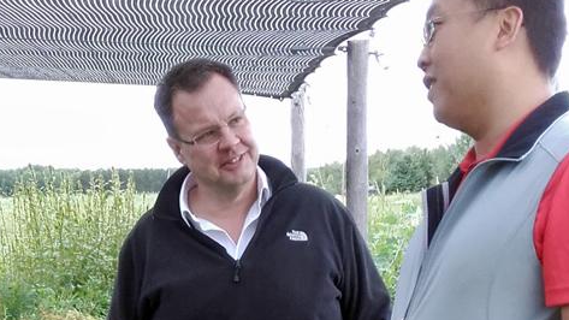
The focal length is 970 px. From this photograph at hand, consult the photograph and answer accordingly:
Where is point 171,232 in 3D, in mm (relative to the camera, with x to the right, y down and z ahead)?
(-297, 191, 2561)

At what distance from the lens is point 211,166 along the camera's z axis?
2567 mm

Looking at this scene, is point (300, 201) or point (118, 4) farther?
point (118, 4)

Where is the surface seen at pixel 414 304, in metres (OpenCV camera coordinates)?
(0.20, 0.22, 1.48)

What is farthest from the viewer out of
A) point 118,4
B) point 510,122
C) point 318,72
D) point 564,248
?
point 318,72

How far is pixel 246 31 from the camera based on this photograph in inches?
185

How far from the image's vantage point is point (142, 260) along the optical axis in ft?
8.50

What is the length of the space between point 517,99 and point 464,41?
0.12 metres

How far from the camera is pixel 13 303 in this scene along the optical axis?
657cm

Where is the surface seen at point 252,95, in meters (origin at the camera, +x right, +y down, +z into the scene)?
(-0.24, -0.48, 7.24)

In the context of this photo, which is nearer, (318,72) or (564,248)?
(564,248)

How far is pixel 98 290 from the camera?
7070mm

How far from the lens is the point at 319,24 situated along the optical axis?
14.2 ft

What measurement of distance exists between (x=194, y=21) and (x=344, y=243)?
2174mm

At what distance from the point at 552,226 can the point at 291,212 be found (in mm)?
1379

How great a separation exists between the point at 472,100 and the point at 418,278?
286 mm

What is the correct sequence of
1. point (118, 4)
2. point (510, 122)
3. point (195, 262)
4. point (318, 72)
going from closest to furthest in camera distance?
point (510, 122) < point (195, 262) < point (118, 4) < point (318, 72)

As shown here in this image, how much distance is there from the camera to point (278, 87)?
6531mm

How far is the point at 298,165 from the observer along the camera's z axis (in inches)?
253

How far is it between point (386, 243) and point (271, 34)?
9.62ft

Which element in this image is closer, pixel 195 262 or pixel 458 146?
pixel 195 262

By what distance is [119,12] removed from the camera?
4.35 meters

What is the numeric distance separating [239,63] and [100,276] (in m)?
2.45
